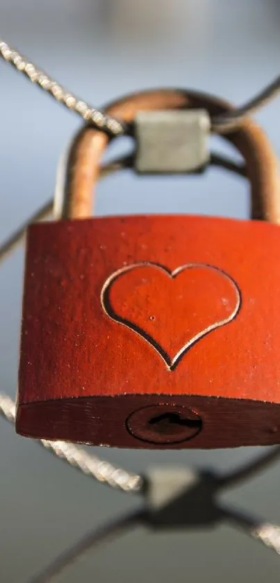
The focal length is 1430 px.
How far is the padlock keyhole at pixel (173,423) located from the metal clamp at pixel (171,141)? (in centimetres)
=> roughly 4.6cm
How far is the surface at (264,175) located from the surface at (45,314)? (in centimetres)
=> roughly 4.7cm
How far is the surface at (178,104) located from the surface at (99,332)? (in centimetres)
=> roughly 5.0cm
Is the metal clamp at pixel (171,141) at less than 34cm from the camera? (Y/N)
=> Y
